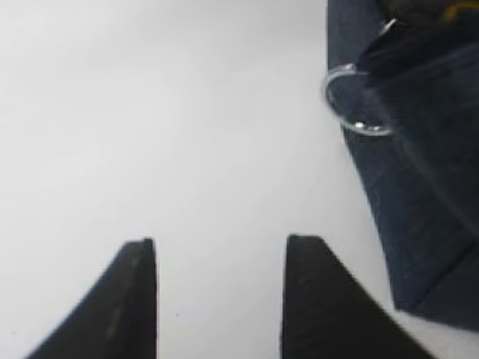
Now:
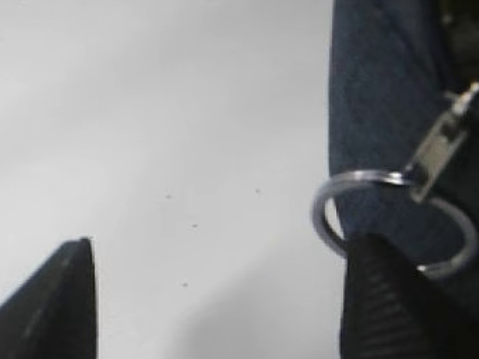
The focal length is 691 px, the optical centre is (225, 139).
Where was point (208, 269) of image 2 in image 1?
[258, 129]
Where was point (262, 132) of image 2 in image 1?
[296, 46]
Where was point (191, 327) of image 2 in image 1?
[246, 160]
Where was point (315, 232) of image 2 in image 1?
[328, 109]
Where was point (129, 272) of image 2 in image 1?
[207, 128]
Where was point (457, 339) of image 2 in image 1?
on the gripper
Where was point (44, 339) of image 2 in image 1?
on the gripper
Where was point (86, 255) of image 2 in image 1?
on the gripper
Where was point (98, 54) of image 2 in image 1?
out of view
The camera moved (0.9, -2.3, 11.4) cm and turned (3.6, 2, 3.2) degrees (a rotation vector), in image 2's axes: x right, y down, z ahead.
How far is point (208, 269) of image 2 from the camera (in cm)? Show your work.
Match in image 1: (258, 129)
Lens distortion: small
Without the rotation = (258, 129) rotated by (-3.6, -2, -3.2) degrees = (234, 171)
Disparity in y = 171 - 269 = -98 px
Pixels from centre = 171 - 139 = 32 px
Depth = (focal length × move down - pixels from centre × move ahead) / disparity = (691 × (-2.3) - 32 × 11.4) / (-98) = (-1589.3 - 364.8) / (-98) = -1954.1 / (-98) = 19.9 cm
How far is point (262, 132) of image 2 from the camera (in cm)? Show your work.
Match in image 1: (296, 46)
Lens distortion: small
Without the rotation = (296, 46) rotated by (-3.6, -2, -3.2) degrees = (267, 87)
Disparity in y = 87 - 132 = -45 px
Pixels from centre = 87 - 139 = -52 px
Depth = (focal length × move down - pixels from centre × move ahead) / disparity = (691 × (-2.3) - (-52) × 11.4) / (-45) = (-1589.3 - (-592.8)) / (-45) = -996.5 / (-45) = 22.1 cm
